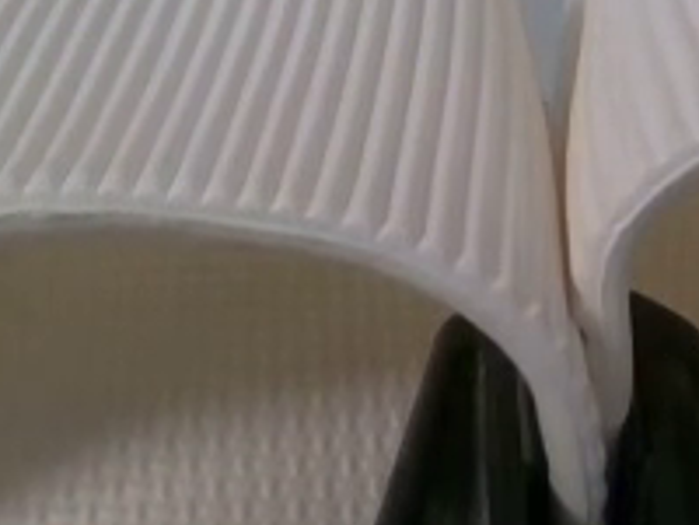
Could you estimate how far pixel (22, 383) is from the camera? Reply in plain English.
It's 16.2 cm away.
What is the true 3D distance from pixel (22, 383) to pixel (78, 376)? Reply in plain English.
Estimated: 0.7 cm.
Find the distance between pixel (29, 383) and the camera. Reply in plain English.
Somewhere near 16.2 cm.
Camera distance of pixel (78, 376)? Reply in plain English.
It's roughly 16.3 cm from the lens.
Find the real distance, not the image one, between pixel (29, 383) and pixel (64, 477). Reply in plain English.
Straight line: 1.4 cm.
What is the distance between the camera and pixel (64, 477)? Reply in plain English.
16.3 cm.
